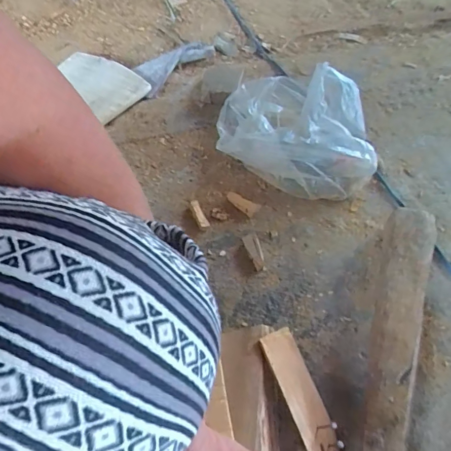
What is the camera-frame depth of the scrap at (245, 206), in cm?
55.9
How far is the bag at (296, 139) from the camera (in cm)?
57.9
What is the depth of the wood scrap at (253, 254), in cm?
52.1
